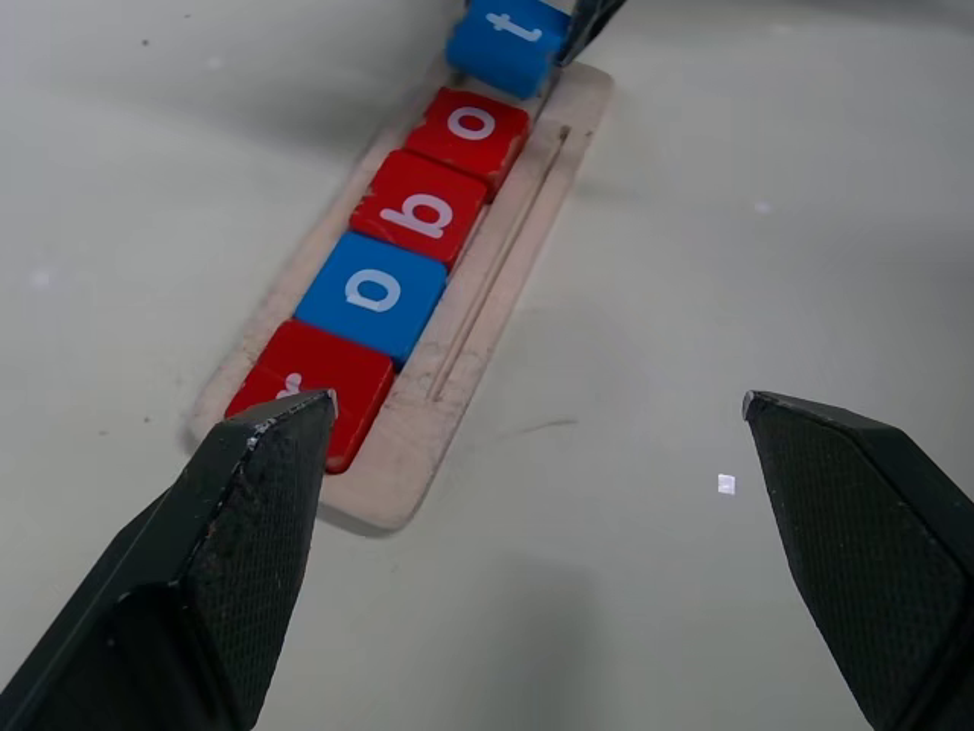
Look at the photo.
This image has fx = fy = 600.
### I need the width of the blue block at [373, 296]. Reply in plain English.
1.2 inches, roughly.

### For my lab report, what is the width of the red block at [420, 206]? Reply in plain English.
Probably around 1.2 inches.

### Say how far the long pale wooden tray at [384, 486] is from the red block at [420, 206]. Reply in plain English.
Looks like 3.1 inches.

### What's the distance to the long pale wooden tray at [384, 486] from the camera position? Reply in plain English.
It's roughly 5.5 inches from the lens.

